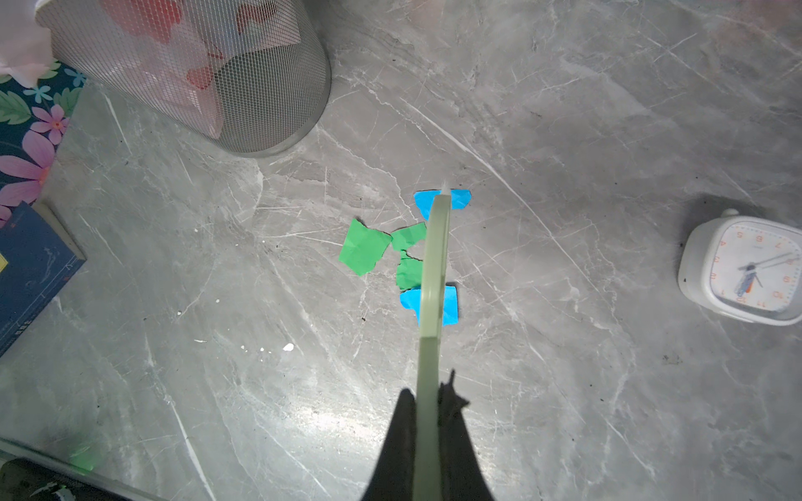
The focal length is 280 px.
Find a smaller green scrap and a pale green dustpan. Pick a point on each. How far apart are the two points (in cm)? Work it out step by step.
Smaller green scrap: at (366, 242), depth: about 36.3 cm
Pale green dustpan: at (427, 366), depth: about 10.1 cm
Gap across the image: about 8.2 cm
Depth gap = 36.3 - 10.1 = 26.2 cm
Total distance = sqrt(gap across the image^2 + depth gap^2) = sqrt(8.2^2 + 26.2^2) = 27.5 cm
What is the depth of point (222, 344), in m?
0.364
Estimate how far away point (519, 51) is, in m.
0.388
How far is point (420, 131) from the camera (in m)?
0.385
